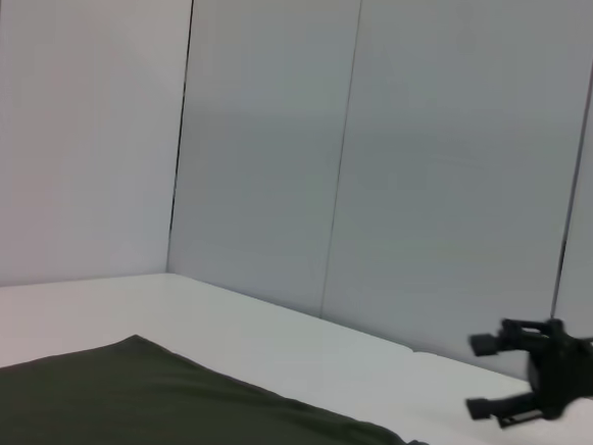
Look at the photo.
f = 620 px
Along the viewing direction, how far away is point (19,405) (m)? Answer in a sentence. I'd say 0.61 metres.
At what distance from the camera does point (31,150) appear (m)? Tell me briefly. About 1.04 metres from the camera.
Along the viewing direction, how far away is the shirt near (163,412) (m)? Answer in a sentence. Its depth is about 0.64 metres.
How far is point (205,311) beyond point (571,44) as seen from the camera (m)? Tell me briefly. Around 0.20 metres, I think.
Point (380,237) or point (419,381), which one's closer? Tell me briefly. Point (419,381).
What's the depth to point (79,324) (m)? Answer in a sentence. Its depth is about 0.90 metres.
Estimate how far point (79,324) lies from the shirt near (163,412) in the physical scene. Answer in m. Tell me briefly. Straight line: 0.32 metres.
